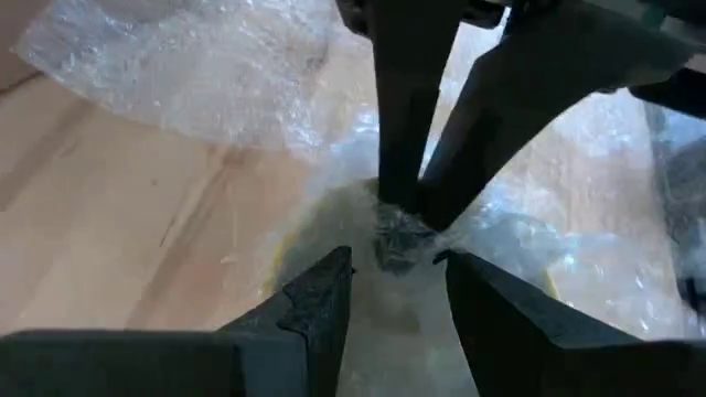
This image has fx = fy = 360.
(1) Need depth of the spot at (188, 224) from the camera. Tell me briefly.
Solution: Relative to the camera, the spot at (188, 224) sits at a depth of 8.3 inches.
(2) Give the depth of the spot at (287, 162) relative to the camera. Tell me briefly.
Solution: Seen from the camera, the spot at (287, 162) lies at a depth of 9.4 inches.
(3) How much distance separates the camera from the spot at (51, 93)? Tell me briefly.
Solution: Looking through the camera, the spot at (51, 93) is about 9.4 inches away.
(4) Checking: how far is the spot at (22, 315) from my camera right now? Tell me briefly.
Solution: In camera coordinates, the spot at (22, 315) has a depth of 7.1 inches.
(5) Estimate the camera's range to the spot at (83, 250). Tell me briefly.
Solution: The spot at (83, 250) lies at roughly 7.8 inches from the camera.
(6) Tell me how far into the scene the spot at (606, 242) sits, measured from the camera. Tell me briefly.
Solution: The spot at (606, 242) sits 9.4 inches from the camera.
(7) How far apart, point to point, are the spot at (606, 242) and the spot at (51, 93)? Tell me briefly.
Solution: The distance separating the spot at (606, 242) and the spot at (51, 93) is roughly 15.3 inches.
